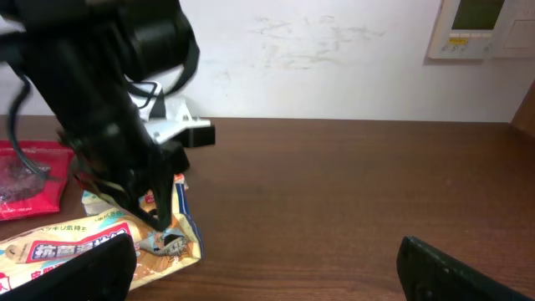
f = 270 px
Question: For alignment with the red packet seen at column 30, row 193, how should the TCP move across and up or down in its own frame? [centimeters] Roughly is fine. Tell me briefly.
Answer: It's 31 centimeters left and 13 centimeters down.

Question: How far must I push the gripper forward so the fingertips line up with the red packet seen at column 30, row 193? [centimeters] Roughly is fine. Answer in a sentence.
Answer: Moving straight along its axis, the tool tip reaches the level of the red packet seen at column 30, row 193 after 22 centimeters.

